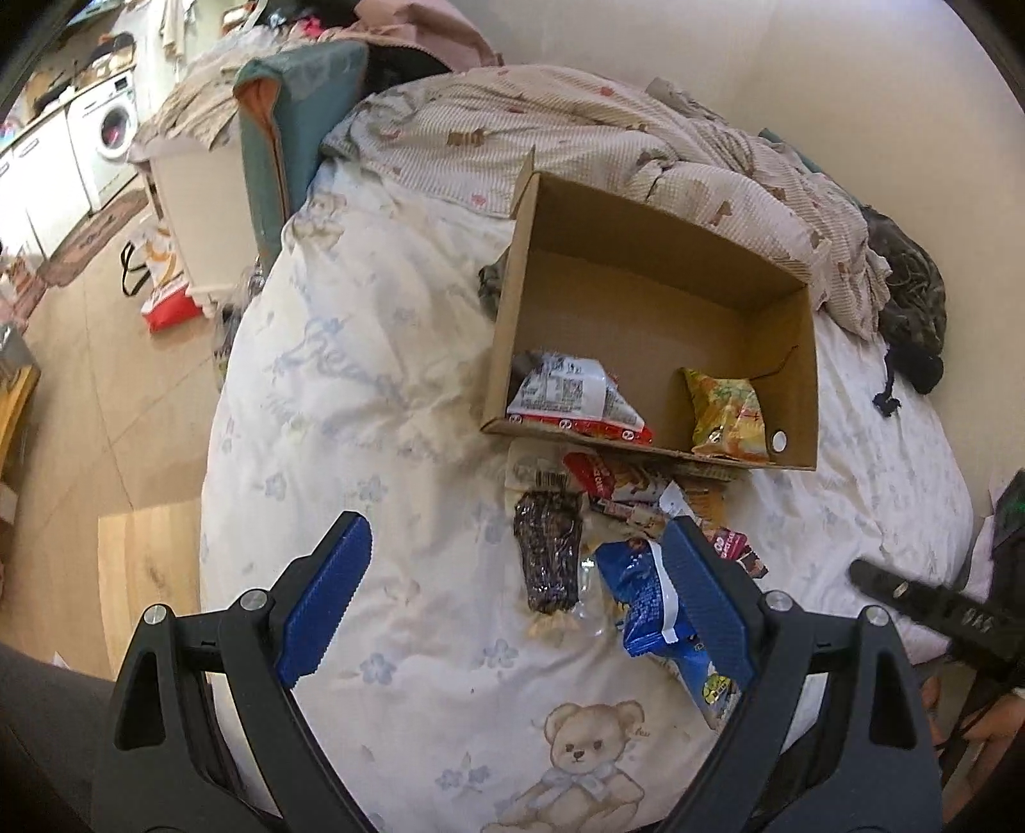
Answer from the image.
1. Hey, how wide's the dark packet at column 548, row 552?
43 mm
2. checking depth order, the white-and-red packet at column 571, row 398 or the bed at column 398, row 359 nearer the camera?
The white-and-red packet
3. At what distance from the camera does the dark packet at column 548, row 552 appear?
261 mm
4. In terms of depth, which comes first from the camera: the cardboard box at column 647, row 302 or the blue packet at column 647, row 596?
The blue packet
